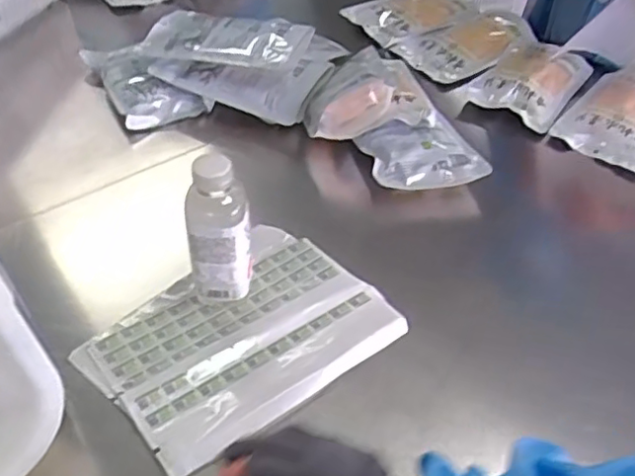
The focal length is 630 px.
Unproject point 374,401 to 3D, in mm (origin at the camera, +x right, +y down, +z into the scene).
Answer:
(59, 169, 645)

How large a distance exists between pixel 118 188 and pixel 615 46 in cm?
87.7

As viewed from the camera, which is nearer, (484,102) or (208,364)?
(208,364)

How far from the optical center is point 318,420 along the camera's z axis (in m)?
0.625

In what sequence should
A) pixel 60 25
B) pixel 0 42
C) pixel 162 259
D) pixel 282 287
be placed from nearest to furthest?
pixel 282 287, pixel 162 259, pixel 0 42, pixel 60 25

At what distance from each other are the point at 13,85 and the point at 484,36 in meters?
0.902

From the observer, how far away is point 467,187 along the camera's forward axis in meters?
0.896

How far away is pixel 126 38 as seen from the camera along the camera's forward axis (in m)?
1.338

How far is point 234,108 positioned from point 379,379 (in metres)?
0.517

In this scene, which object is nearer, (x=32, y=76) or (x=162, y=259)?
(x=162, y=259)

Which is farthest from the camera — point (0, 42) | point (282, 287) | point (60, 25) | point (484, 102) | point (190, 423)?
point (60, 25)

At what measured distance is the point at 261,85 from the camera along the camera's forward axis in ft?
3.190

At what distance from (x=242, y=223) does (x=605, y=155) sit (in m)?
0.640

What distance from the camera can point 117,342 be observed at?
688 millimetres

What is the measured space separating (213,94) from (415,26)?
1.595 ft

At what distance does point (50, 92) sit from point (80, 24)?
0.156m

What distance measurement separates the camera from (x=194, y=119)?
1.017 m

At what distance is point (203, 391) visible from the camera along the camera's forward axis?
0.641 m

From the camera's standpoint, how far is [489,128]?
1.026 metres

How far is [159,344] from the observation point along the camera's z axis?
69.1cm

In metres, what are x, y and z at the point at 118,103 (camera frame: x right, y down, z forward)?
(-0.315, -0.213, 1.025)

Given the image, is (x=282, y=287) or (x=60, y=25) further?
(x=60, y=25)

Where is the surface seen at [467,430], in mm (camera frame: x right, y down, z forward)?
(154, 197, 634)
